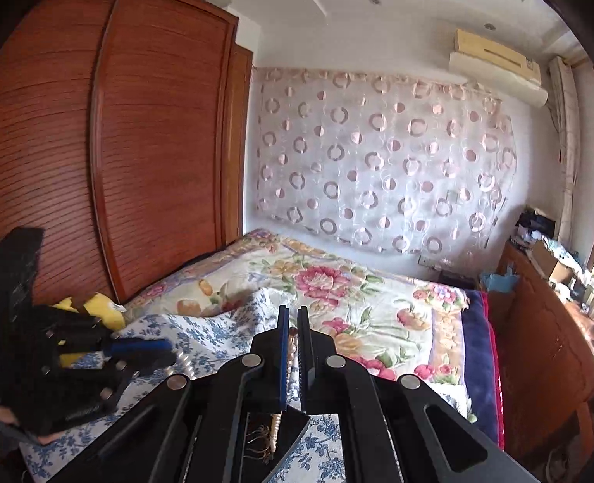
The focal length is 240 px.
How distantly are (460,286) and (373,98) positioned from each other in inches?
65.48

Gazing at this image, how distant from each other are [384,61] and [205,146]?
1.544 m

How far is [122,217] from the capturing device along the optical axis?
0.768 metres

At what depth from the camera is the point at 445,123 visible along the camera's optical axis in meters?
1.394

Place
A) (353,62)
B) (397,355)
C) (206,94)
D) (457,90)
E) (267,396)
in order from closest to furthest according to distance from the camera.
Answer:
(267,396), (397,355), (206,94), (457,90), (353,62)

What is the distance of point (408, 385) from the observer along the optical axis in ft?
0.206

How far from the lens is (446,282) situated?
5.606ft

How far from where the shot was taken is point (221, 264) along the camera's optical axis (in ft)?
3.629

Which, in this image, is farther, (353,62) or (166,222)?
(353,62)

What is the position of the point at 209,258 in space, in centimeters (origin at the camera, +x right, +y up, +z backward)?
(-45.7, -8.7, -118.9)

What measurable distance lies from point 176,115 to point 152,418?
115.3cm

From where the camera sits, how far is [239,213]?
2.378 m

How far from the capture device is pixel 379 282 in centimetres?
116.8

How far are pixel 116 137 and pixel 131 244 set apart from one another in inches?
17.90

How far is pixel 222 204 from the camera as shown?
1350 mm

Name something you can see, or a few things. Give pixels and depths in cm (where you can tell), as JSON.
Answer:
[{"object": "pearls", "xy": [291, 356]}, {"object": "wooden wardrobe", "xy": [139, 168], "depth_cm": 79.3}, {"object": "black box", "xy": [294, 424], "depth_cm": 23.3}]

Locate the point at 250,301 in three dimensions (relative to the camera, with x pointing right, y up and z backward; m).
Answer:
(-0.169, -0.220, -0.846)
